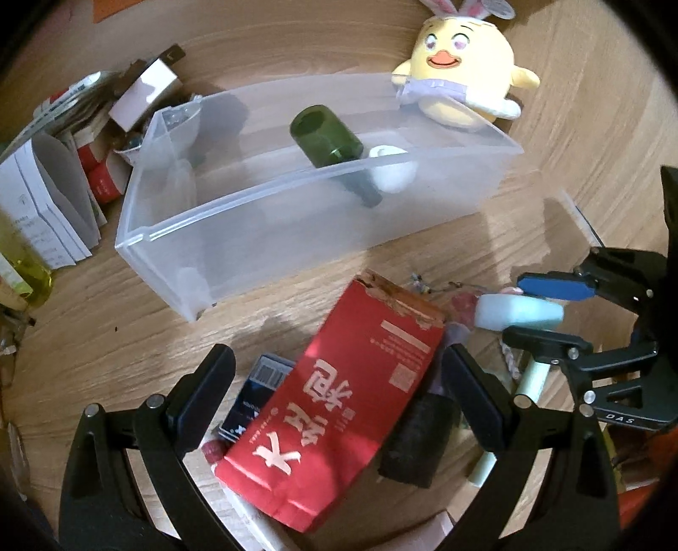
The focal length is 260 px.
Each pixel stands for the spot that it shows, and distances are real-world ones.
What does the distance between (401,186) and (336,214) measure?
0.039 m

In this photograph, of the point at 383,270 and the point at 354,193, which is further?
the point at 383,270

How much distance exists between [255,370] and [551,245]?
27.7 centimetres

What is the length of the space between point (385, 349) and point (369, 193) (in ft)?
0.248

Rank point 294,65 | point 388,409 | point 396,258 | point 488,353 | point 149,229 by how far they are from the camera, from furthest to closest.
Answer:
point 294,65 > point 396,258 > point 488,353 > point 388,409 > point 149,229

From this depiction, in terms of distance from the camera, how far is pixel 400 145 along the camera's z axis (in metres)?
0.257

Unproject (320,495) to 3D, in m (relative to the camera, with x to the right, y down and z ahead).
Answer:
(-0.008, 0.096, 0.082)

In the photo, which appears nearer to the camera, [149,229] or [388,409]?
[149,229]

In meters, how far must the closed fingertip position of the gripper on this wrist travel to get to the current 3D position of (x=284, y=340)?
0.032

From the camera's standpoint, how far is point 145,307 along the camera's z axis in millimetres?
142

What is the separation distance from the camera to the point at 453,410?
0.338ft

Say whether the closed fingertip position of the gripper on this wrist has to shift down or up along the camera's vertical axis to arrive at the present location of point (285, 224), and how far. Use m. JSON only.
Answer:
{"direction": "up", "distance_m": 0.058}

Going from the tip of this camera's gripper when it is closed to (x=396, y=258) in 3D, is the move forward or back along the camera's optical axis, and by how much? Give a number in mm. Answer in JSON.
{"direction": "forward", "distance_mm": 44}

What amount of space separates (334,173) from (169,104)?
238 mm

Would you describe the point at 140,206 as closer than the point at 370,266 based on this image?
Yes

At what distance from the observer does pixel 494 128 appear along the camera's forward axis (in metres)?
0.161

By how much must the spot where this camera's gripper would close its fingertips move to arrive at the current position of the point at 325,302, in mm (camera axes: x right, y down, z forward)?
(-8, -18, 23)

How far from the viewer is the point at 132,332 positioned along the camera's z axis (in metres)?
0.131

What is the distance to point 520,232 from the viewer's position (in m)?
0.199

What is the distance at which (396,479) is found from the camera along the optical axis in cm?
8.8

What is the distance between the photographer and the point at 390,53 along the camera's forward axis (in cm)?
28.0

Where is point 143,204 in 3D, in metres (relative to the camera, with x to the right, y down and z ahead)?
(-0.095, -0.034, 0.097)

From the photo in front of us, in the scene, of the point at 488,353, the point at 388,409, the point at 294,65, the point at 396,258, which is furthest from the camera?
the point at 294,65

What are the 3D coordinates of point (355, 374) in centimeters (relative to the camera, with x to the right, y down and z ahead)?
(0.7, 4.5, 11.1)

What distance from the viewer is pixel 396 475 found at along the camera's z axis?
88 millimetres

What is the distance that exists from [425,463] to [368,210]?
0.130 metres

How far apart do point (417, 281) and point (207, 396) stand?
0.137m
